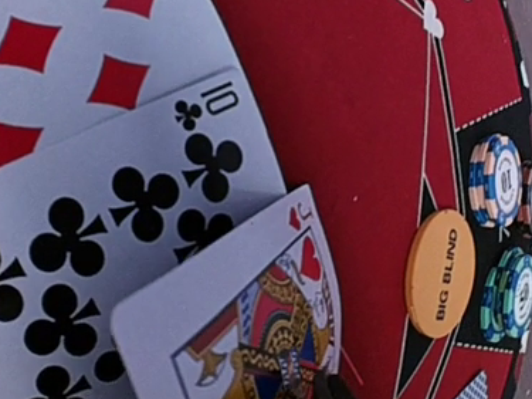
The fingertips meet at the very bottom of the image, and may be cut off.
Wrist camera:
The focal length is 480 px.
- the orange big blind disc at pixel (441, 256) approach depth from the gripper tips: 70mm
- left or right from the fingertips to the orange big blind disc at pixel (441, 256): right
